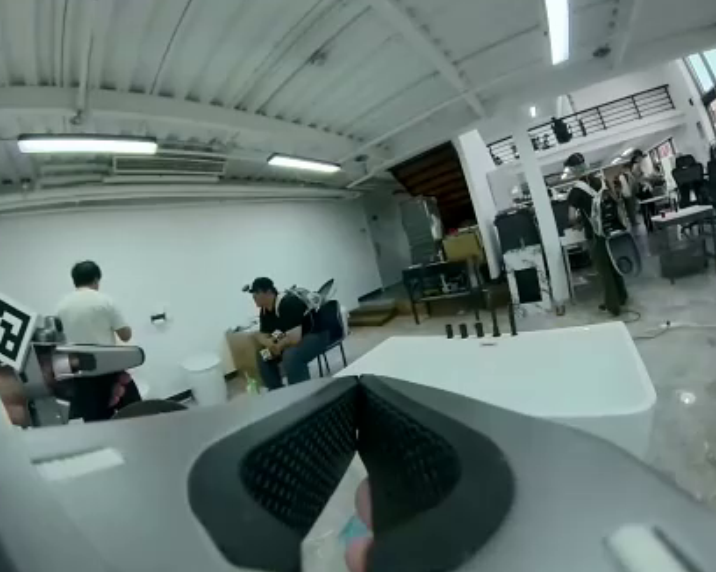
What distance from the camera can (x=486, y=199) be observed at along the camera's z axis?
420.8cm

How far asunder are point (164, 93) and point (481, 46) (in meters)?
2.929

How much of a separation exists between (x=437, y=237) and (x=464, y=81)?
2523 mm

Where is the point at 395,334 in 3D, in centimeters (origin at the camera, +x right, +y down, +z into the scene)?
(54.4, 70.6, 383.5)

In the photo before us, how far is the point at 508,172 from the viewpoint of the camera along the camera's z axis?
4440 millimetres

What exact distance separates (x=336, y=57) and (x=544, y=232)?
314.8 cm

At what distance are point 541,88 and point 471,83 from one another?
3.568 feet

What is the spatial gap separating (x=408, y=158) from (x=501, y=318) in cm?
316.5

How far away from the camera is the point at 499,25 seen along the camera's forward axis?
1502 mm

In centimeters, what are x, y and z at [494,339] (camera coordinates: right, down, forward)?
(79.4, 32.8, 146.2)

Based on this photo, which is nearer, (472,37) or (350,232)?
(472,37)

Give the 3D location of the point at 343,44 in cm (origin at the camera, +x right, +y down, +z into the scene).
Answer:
(-12.5, -190.2, 160.5)

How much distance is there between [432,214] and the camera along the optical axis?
4352 mm

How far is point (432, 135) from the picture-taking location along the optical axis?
3540mm

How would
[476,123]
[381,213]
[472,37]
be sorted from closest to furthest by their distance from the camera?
[472,37] < [476,123] < [381,213]

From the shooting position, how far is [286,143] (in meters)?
3.105

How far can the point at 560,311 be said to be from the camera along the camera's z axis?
2621mm

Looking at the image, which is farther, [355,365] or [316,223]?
[316,223]

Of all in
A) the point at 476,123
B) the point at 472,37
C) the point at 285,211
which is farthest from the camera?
the point at 285,211

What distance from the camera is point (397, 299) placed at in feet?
16.419

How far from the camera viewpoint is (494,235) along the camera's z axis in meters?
3.973

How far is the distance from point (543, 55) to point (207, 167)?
4.128 metres

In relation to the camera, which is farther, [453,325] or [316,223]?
[316,223]
